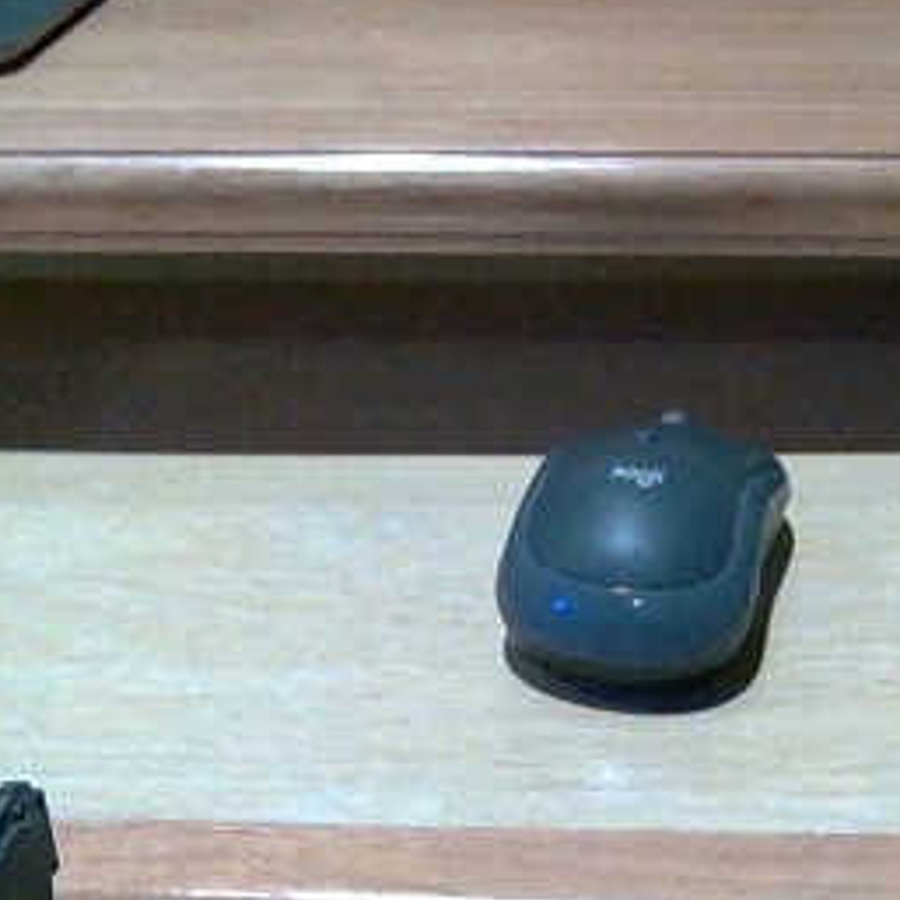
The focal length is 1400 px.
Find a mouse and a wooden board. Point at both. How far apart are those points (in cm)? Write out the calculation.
Mouse: pixel (646, 530), depth ≈ 28.2 cm
Wooden board: pixel (327, 82), depth ≈ 41.7 cm
Difference in the image plane ≈ 15.6 cm
Depth difference = 41.7 - 28.2 = 13.5 cm
Straight-line distance = √(difference in the image plane² + depth difference²) = √(15.6² + 13.5²) = 20.6 cm
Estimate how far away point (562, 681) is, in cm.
29.2
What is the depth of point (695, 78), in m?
0.420
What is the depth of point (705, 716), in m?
0.281
